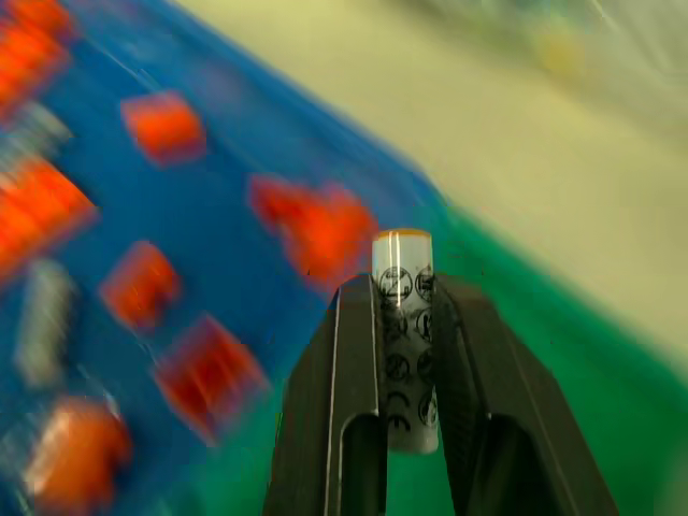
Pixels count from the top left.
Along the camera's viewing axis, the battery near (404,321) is 90 millimeters out.
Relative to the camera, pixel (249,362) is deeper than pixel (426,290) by 89 millimeters.
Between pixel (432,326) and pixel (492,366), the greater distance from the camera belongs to pixel (432,326).
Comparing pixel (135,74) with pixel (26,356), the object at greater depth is pixel (135,74).
